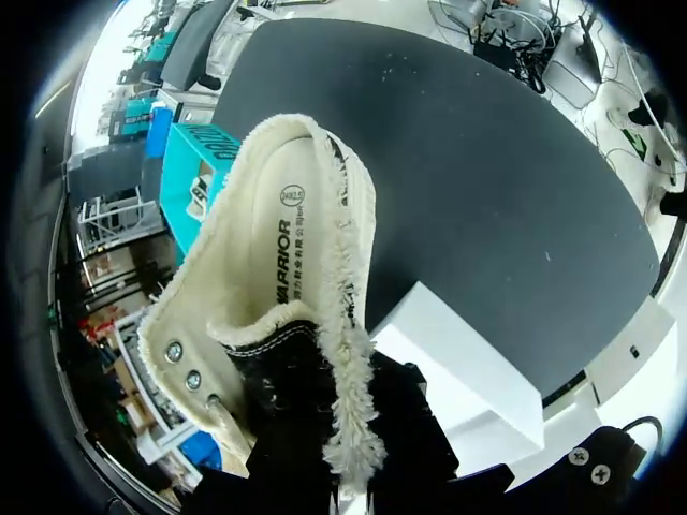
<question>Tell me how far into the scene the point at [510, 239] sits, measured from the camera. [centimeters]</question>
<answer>That's 27.5 centimeters.</answer>
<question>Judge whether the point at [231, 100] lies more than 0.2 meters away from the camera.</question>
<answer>yes</answer>
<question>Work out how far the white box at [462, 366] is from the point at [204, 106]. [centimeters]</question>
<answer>Close to 163.6 centimeters.</answer>
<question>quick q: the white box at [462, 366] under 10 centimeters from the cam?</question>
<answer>no</answer>
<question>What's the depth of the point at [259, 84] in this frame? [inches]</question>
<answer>Looks like 16.2 inches.</answer>
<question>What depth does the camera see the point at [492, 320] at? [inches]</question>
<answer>12.5 inches from the camera.</answer>
